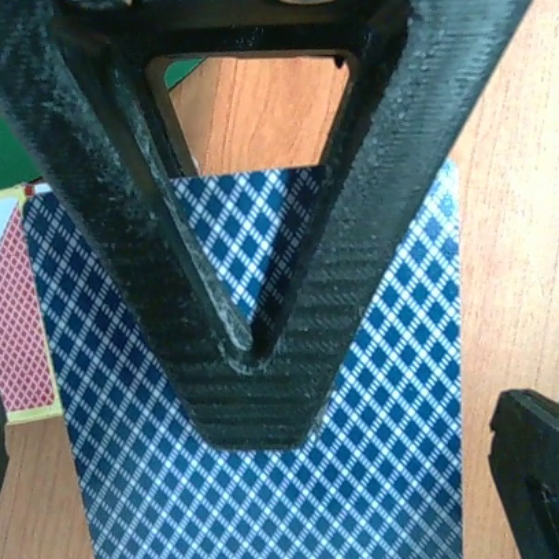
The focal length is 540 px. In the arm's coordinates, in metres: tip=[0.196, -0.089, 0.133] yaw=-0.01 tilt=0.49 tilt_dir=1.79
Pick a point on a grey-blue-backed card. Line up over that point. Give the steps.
Grey-blue-backed card: at (370, 489)
Where the gripper would land: (249, 425)
Error right in the picture ≈ 0.020 m
Error up in the picture ≈ -0.008 m
Picture right, in the arm's axes = (cos(yaw), sin(yaw)) = (cos(-0.01), sin(-0.01)) = (1.000, -0.010)
Picture up, in the arm's axes = (-sin(yaw), cos(yaw)) = (0.010, 1.000)
Move = error right * picture right + error up * picture up = 0.020 * (1.000, -0.010) + (-0.008) * (0.010, 1.000) = (0.020, -0.008) m
Goal = tip + move = (0.196, -0.089) + (0.020, -0.008) = (0.216, -0.097) m
Distance to move = sqrt(0.020^2 + (-0.008)^2) = 0.022 m
Already lined up (within 0.02 m)? 0.022 >= 0.02, so no
